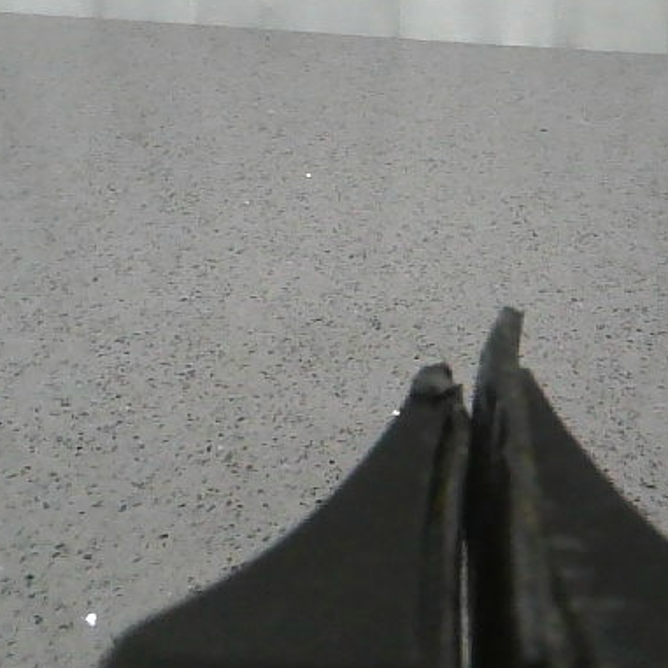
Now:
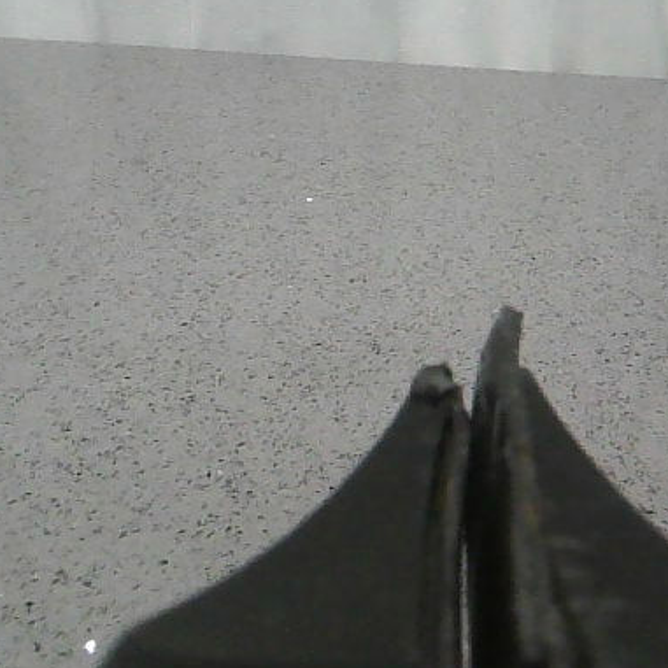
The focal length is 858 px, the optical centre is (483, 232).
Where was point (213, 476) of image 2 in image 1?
[213, 450]
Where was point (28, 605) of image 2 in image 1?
[29, 579]
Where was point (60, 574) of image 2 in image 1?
[60, 547]
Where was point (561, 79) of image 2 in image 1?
[563, 55]
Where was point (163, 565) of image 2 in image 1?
[164, 539]
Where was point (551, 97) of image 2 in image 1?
[552, 73]
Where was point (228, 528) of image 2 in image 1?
[229, 502]
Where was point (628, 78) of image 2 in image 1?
[630, 54]
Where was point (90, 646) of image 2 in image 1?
[91, 618]
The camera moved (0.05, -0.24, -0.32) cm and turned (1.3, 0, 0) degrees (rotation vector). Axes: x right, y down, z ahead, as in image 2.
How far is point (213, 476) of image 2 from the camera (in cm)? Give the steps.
Match in image 1: (213, 450)
Lens distortion: small
Without the rotation = (213, 450) rotated by (-1.3, 0, 0) degrees = (211, 471)
Disparity in y = 471 - 476 = -5 px, too small to triangulate
Depth ≈ 34.4 cm
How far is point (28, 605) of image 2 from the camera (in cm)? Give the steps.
Match in image 1: (29, 579)
Lens distortion: small
Without the rotation = (29, 579) rotated by (-1.3, 0, 0) degrees = (25, 602)
Disparity in x = 25 - 28 = -3 px, too small to triangulate
Depth ≈ 28.9 cm
